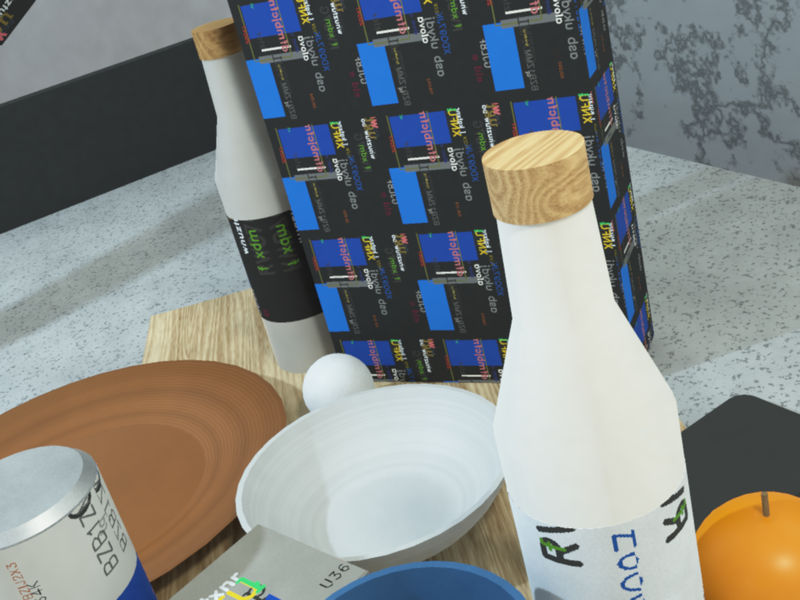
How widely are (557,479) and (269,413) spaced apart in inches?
13.20

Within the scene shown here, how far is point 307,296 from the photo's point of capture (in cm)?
67.4

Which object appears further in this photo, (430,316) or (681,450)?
(430,316)

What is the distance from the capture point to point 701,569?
39.6 cm

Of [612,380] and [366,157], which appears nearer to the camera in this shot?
[612,380]

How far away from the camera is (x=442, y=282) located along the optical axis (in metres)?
0.61

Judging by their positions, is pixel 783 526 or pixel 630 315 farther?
pixel 630 315

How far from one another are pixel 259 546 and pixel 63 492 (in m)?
0.08

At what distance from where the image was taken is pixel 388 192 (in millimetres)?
590

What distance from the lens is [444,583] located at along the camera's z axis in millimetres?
356

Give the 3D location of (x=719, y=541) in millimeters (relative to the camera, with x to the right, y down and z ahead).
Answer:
(121, 92, 392)

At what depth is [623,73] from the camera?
101.4cm

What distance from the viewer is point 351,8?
1.777ft

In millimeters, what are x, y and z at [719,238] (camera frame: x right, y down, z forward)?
(225, -43, 729)

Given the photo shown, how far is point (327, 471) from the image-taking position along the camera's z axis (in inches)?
22.39

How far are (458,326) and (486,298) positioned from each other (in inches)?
1.12

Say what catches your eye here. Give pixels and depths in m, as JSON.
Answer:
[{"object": "bottle", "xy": [581, 397], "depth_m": 0.311}]

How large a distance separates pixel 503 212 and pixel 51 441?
18.96 inches
